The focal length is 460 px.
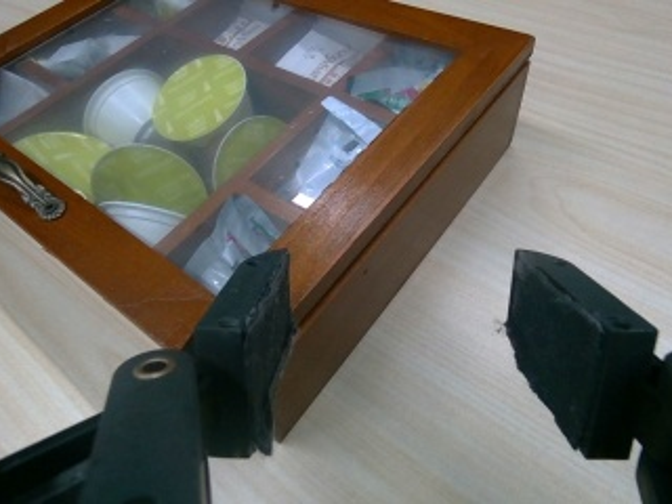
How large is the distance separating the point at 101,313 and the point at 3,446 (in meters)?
0.064

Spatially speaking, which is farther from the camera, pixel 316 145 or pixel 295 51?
pixel 295 51

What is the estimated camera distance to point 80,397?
0.201 metres

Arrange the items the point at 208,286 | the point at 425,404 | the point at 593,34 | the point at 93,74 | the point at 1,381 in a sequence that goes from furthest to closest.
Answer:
1. the point at 593,34
2. the point at 93,74
3. the point at 1,381
4. the point at 425,404
5. the point at 208,286

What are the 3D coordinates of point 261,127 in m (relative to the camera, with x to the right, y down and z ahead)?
(-0.033, -0.056, 0.206)

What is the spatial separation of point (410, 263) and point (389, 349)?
0.039m

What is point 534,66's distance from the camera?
28.5cm

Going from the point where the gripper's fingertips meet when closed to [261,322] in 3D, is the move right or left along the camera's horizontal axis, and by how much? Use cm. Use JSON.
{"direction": "left", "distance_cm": 2.7}

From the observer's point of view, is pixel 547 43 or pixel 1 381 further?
pixel 547 43

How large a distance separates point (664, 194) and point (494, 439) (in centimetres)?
15.3

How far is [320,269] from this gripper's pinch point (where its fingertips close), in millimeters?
39

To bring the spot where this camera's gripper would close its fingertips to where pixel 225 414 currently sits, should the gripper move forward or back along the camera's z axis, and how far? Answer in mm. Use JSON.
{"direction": "back", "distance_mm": 41}

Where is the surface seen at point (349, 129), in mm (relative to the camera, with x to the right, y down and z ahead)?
(6, -53, 195)

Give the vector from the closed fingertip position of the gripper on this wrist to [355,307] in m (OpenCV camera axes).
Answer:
(-0.007, 0.012, 0.061)

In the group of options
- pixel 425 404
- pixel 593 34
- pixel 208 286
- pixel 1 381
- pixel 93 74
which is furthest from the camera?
pixel 593 34

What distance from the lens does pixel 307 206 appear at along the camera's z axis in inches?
6.80

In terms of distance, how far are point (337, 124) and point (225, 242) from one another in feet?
0.234

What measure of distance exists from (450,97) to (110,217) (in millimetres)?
140

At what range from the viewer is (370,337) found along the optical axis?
197mm

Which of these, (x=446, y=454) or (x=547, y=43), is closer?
(x=446, y=454)

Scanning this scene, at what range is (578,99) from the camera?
10.35 inches

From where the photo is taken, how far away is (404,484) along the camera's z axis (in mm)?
163

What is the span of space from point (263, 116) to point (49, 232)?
9.8 cm

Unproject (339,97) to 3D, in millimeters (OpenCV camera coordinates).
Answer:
(2, -70, 208)

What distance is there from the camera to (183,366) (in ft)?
0.217

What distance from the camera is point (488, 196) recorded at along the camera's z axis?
0.759 feet

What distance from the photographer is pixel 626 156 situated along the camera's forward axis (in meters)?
0.234
